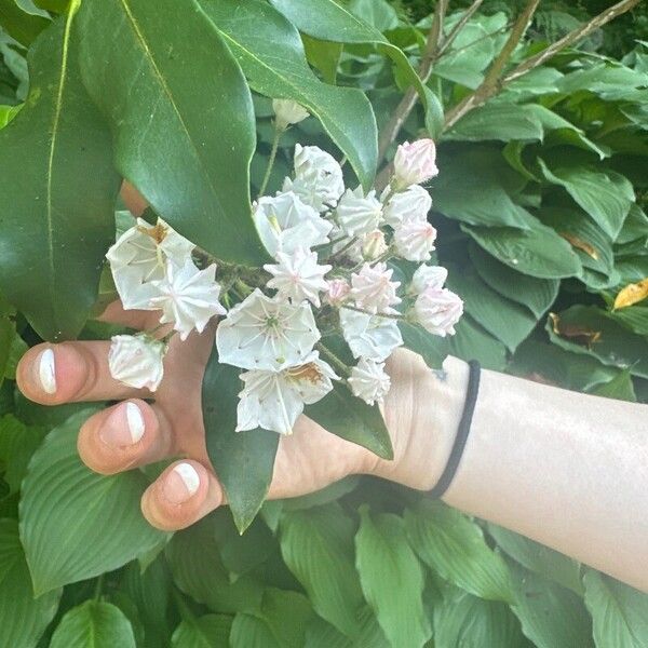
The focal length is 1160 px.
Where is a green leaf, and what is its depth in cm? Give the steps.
Location: (232, 445)
Opposite edges: (215, 346), (254, 516)
Apparent size = √((254 − 215)² + (516 − 346)²) = 174 px
Real size ≈ 6.2 cm
Distance = focal length × real size ÷ apparent size = 1160 × 6.2 ÷ 174 = 41.3 cm
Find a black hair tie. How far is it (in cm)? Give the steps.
Location: (460, 432)
Opposite edges: (442, 496), (478, 363)
Apparent size = √((478 − 442)² + (496 − 363)²) = 138 px
Real size ≈ 6.1 cm
Distance = focal length × real size ÷ apparent size = 1160 × 6.1 ÷ 138 = 51.3 cm
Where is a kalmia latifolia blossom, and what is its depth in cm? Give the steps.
Location: (298, 291)
Opposite edges: (110, 352), (434, 239)
Apparent size = √((434 − 110)² + (352 − 239)²) = 343 px
Real size ≈ 11.6 cm
Distance = focal length × real size ÷ apparent size = 1160 × 11.6 ÷ 343 = 39.2 cm
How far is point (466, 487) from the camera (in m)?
0.515
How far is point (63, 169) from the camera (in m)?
0.365
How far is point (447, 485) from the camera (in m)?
0.516
